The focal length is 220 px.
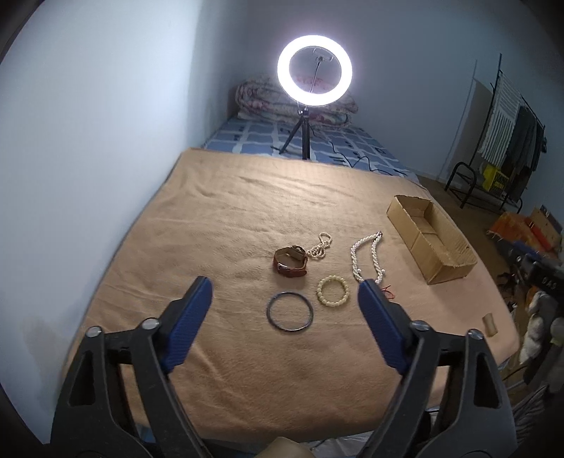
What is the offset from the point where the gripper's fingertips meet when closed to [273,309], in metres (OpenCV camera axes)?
(-0.012, 0.097, 0.179)

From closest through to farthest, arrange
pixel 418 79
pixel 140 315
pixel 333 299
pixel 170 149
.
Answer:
pixel 140 315, pixel 333 299, pixel 170 149, pixel 418 79

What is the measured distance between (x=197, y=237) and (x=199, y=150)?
1.398 ft

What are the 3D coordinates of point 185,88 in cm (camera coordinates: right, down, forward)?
(-30.4, -42.2, 53.8)

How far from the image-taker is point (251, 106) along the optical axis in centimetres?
113.4

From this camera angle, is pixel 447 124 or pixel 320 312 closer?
pixel 320 312

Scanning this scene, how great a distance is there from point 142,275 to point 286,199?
0.372 metres

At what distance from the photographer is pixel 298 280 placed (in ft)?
1.175

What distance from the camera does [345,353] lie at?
0.864 feet

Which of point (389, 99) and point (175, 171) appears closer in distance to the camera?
point (175, 171)

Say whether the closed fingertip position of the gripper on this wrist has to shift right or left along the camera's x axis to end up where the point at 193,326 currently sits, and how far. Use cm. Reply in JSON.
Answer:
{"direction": "left", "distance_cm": 4.0}

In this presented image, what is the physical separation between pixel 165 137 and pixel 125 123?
0.614 feet

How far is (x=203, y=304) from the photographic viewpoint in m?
0.099

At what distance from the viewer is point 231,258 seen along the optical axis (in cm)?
37.2

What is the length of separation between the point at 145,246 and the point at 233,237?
0.585 ft

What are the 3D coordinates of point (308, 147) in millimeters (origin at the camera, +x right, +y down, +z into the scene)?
(101, -286, 779)

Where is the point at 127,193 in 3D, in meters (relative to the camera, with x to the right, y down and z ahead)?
(-0.328, -0.061, 0.372)

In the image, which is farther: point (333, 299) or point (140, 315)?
point (333, 299)

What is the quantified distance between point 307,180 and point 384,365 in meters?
0.528

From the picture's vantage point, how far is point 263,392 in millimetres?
208

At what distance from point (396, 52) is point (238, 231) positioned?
6.165ft

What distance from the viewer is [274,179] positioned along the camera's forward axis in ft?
2.014

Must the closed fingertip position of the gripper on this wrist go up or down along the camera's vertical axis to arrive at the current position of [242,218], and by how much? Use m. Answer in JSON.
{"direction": "up", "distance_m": 0.045}

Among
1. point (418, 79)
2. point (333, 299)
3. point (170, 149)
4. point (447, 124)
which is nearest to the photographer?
point (333, 299)

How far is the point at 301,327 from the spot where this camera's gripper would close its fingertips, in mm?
202

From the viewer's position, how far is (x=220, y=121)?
0.995 metres

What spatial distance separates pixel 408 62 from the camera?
1202mm
